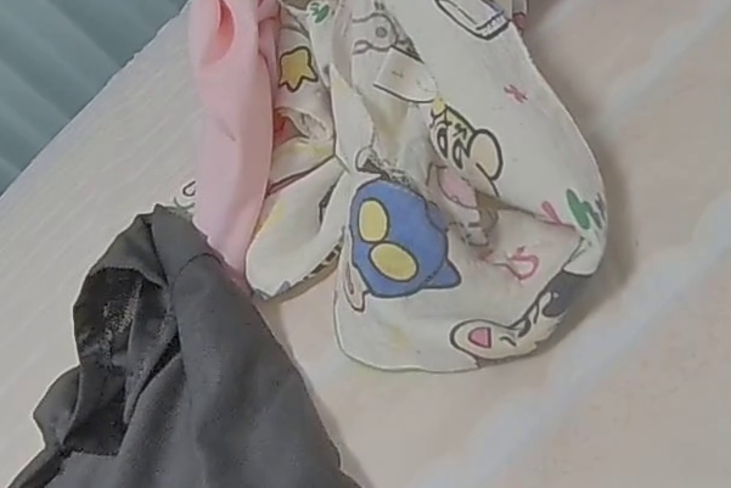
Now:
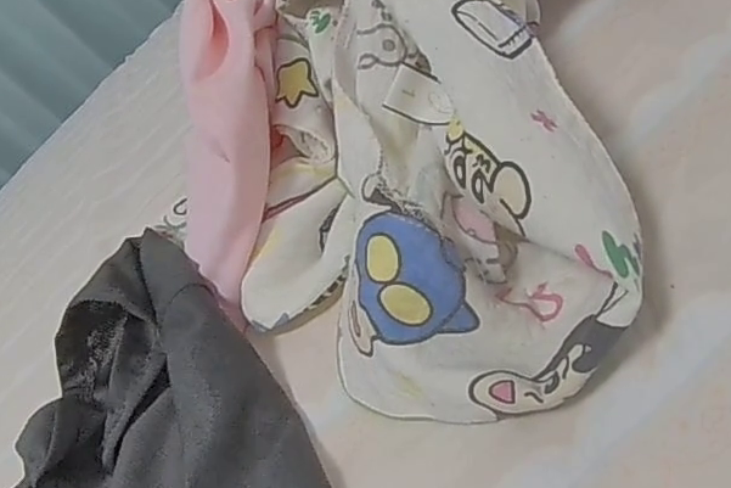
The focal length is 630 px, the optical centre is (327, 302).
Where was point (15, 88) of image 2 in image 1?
[23, 85]
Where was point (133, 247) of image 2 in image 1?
[145, 223]
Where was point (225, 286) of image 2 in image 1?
[231, 257]
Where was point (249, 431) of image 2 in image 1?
[253, 385]
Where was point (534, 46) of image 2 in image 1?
[511, 30]
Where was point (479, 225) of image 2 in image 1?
[462, 192]
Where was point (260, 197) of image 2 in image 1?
[264, 174]
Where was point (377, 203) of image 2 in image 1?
[368, 172]
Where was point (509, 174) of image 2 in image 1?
[483, 140]
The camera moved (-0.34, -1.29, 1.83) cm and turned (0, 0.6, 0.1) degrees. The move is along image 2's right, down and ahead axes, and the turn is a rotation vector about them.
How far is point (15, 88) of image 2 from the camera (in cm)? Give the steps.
In image 1: (23, 85)
Lens distortion: too large to triangulate
Depth by eye ≈ 135.6 cm
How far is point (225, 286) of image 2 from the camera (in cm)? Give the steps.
In image 1: (231, 257)
Lens distortion: small
Corrected for the turn = (231, 257) rotated by (0, -0.6, -0.1) degrees = (224, 257)
Parallax in y = 257 - 286 = -29 px
Pixels from centre = 257 - 302 = -45 px
Depth = (focal length * move down - pixels from centre * move ahead) / parallax = (630 * (-1.29) - (-45) * 1.83) / (-29) = (-812.7 - (-82.35)) / (-29) = -730.35 / (-29) = 25.2 cm
